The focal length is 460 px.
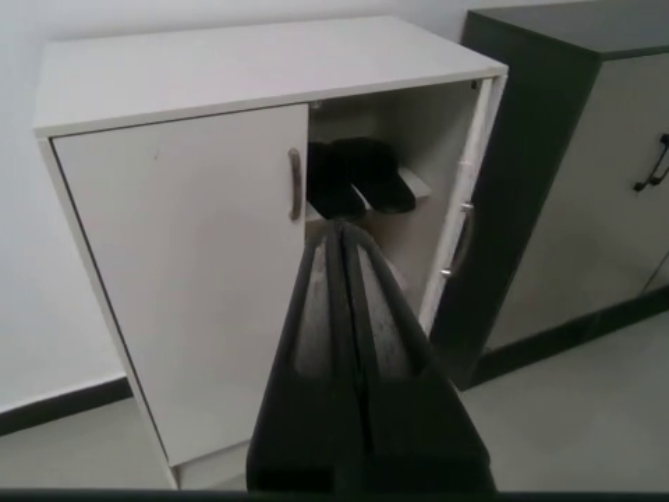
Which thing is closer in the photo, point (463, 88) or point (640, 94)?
point (463, 88)

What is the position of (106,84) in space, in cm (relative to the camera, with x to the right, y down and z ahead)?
(-25.7, -18.7, 49.7)

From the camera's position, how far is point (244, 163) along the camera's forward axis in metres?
0.53

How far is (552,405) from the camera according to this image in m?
1.26

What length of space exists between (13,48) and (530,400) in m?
1.37

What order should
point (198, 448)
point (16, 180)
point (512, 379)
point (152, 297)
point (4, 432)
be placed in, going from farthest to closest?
point (512, 379)
point (4, 432)
point (198, 448)
point (16, 180)
point (152, 297)

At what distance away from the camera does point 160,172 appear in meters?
0.49

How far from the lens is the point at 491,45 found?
2.898 ft

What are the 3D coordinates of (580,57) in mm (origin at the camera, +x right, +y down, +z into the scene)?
(377, -298, 734)

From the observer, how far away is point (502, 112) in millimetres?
891

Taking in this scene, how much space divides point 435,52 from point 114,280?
53.1 cm

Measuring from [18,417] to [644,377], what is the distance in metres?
1.66

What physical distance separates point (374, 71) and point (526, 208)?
0.47 metres

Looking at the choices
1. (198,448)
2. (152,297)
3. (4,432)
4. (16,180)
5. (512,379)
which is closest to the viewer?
(152,297)

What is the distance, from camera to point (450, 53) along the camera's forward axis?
2.138 ft

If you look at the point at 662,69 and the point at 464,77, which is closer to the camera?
the point at 464,77

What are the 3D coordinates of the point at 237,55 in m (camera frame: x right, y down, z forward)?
(-0.130, -0.261, 0.604)

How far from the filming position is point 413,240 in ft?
2.98

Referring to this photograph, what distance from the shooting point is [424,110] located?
786 millimetres

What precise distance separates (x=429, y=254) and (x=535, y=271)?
0.963 feet

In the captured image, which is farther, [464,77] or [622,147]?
[622,147]

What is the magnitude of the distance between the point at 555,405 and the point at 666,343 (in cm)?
47.7

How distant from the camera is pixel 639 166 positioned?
94.4 cm
